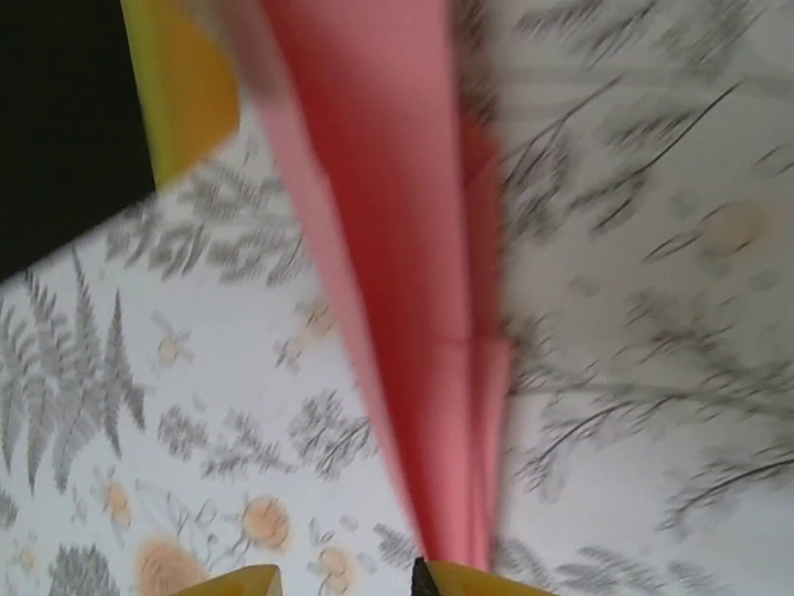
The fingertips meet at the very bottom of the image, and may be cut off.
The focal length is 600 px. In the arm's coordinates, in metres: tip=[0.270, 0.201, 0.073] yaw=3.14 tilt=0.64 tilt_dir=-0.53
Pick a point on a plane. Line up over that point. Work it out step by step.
Plane: pixel (385, 274)
Spot straight below the gripper: (484, 479)
Error right in the picture ≈ -0.027 m
Error up in the picture ≈ 0.051 m
Picture right, in the arm's axes = (cos(yaw), sin(yaw)) = (cos(3.14), sin(3.14)) = (-1.000, 0.002)
Picture up, in the arm's axes = (-sin(yaw), cos(yaw)) = (-0.002, -1.000)
Move = error right · picture right + error up · picture up = -0.027 · (-1.000, 0.002) + 0.051 · (-0.002, -1.000) = (0.027, -0.051) m
New position = tip + move = (0.270, 0.201) + (0.027, -0.051) = (0.297, 0.150) m
Length of the move = √(0.027² + (-0.051)²) = 0.058 m
Lined up before moving (within 0.02 m)? 0.058 ≥ 0.02, so no
